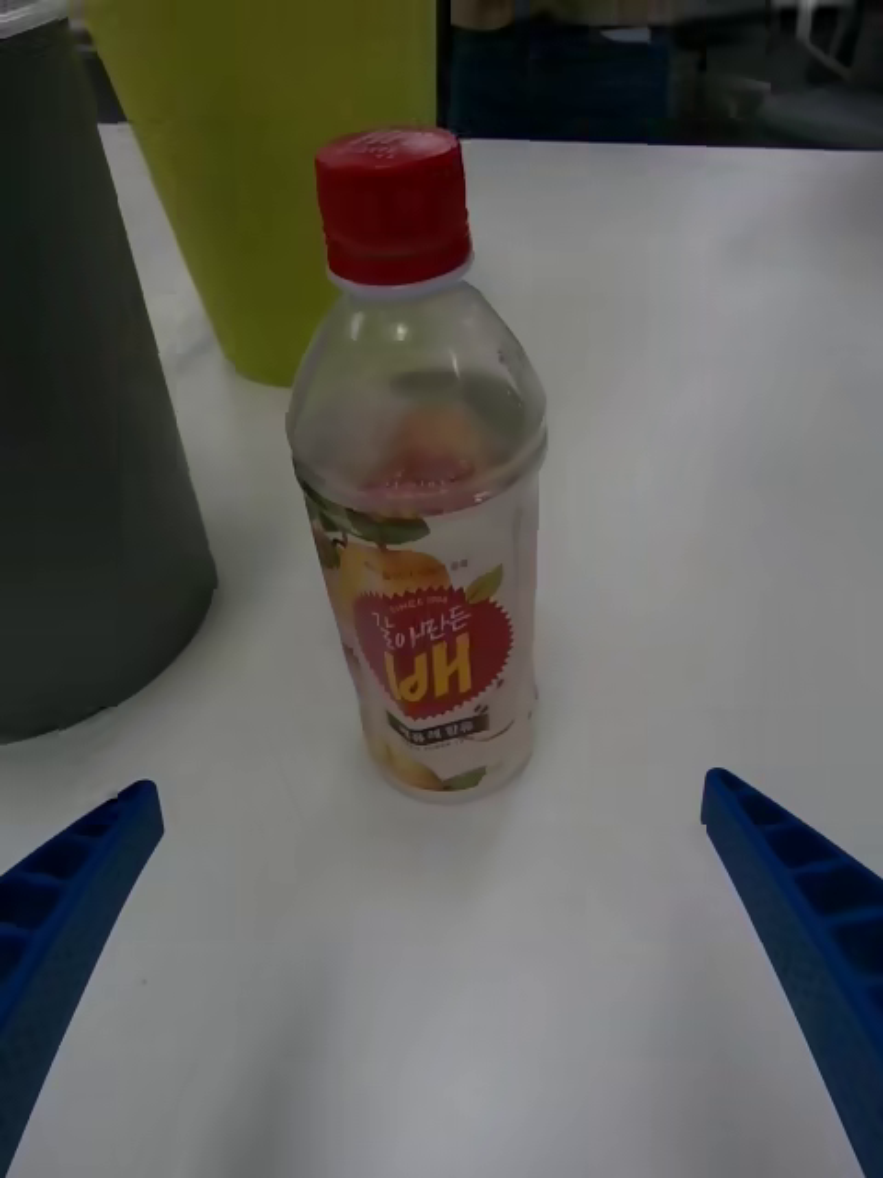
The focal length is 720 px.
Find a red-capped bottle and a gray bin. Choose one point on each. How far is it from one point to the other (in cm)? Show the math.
Red-capped bottle: at (418, 479), depth ≈ 16.9 cm
Gray bin: at (83, 422), depth ≈ 23.5 cm
Gap across the image ≈ 11.5 cm
Depth gap = 23.5 − 16.9 = 6.6 cm
Total distance = √(gap across the image² + depth gap²) = √(11.5² + 6.6²) = 13.3 cm
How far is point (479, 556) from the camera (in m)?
0.187
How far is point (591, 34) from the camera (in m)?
0.887
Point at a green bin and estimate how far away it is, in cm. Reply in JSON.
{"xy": [276, 166], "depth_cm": 37.7}
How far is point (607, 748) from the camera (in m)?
0.279
